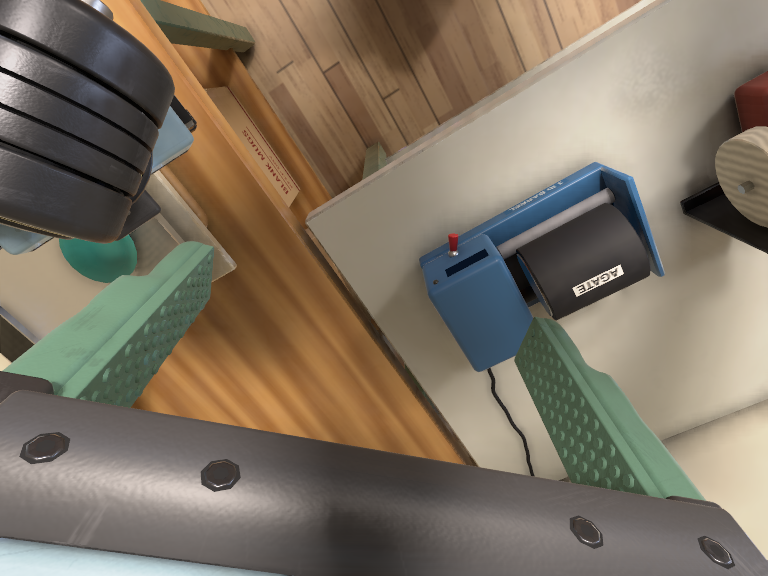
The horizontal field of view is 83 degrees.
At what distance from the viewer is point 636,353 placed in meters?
0.646

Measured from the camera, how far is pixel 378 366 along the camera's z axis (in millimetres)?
650

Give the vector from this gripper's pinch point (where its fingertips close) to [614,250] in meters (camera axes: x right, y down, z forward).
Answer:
(0.232, -0.044, 0.281)

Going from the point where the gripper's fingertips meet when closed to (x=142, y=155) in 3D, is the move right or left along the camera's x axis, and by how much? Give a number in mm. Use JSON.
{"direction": "left", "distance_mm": 84}

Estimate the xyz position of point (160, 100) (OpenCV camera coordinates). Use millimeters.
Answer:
(-80, -67, 156)

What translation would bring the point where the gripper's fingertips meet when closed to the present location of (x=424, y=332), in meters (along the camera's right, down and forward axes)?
(0.061, 0.057, 0.472)

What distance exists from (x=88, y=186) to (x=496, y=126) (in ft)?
1.481

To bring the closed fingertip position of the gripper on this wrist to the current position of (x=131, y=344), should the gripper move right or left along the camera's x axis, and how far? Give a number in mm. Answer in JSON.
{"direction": "left", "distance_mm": 51}

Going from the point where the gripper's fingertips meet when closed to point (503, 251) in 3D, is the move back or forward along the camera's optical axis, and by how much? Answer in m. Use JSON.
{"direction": "forward", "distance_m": 0.360}

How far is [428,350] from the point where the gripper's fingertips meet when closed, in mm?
498

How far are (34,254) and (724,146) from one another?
0.742 metres

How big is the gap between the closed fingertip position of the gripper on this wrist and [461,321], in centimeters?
34.9

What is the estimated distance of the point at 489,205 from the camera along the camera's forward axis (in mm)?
542

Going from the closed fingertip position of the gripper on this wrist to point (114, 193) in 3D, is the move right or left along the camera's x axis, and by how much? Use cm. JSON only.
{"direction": "left", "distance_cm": 8.9}

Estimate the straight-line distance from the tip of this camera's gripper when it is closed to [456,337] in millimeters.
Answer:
361

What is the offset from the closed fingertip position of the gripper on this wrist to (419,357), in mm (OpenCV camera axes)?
(56, 96, 491)

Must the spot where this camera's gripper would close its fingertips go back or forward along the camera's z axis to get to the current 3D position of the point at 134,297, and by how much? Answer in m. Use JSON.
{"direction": "back", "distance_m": 0.048}

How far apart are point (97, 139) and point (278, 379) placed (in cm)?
55.7

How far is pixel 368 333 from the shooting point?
24.57 inches

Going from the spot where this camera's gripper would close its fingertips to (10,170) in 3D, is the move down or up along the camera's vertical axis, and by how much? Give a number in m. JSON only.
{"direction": "up", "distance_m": 0.040}
